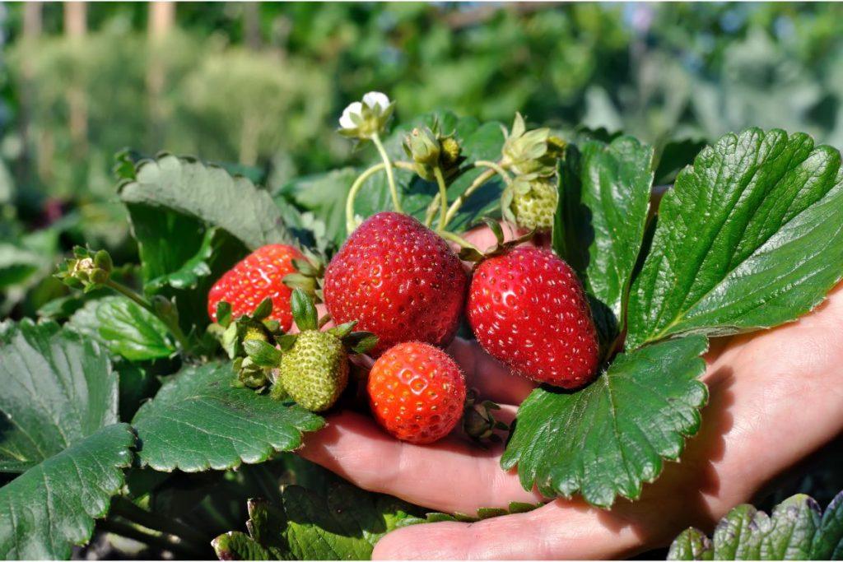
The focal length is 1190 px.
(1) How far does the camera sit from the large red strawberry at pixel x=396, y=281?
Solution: 32 cm
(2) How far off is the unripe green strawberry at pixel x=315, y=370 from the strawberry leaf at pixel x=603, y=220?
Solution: 10 cm
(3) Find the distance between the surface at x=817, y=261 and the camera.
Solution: 33 cm
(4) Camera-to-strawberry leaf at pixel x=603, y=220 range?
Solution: 36 cm
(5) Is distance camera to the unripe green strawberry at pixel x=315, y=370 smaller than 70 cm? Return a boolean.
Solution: True
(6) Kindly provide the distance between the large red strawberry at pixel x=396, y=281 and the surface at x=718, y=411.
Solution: 9 cm
